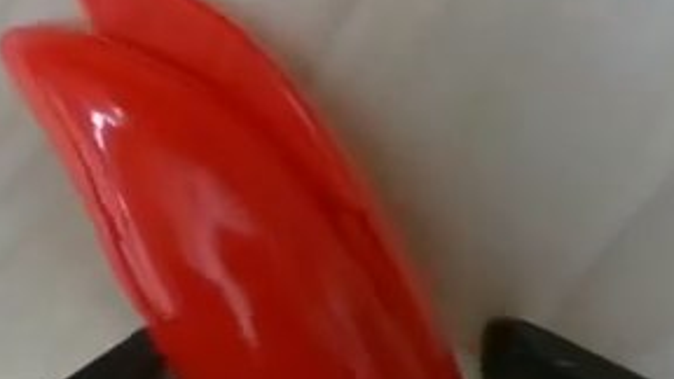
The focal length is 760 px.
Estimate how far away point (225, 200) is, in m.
0.082
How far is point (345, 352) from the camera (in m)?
0.085
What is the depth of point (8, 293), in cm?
10.5
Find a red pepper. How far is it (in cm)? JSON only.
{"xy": [244, 281], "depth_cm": 8.3}
